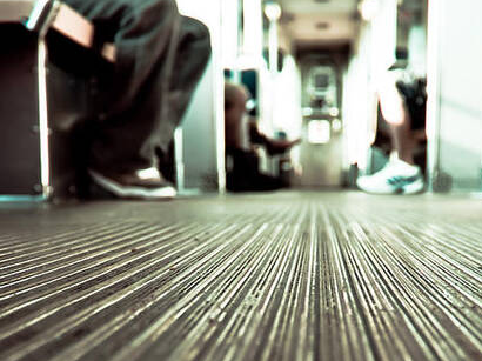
Estimate how far from the lens the dark shoe is. Measure in m. Roughly is fine. -> 2.2
How much is the width of the dark shoe, in m? Roughly is fine. -> 0.1
